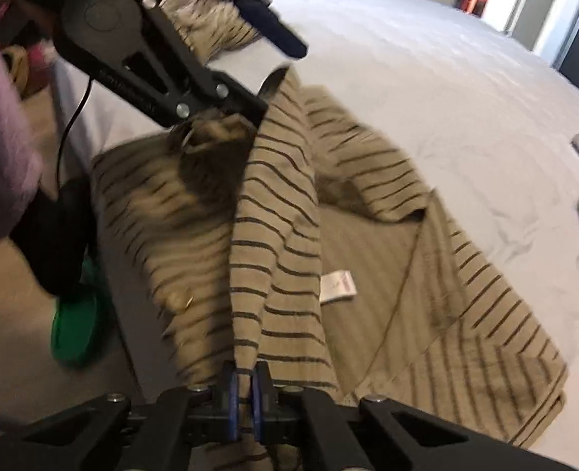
Q: depth from camera for the spot at (x=358, y=66)
A: 52.9 centimetres.
Q: In this picture, how far from the camera is the spot at (x=453, y=264)?
A: 24.2 centimetres.
Q: The spot at (x=360, y=182) or the spot at (x=431, y=166), which one's closer?
A: The spot at (x=360, y=182).
Q: What's the distance to the spot at (x=512, y=408) from the camera position?
A: 17.9 centimetres.
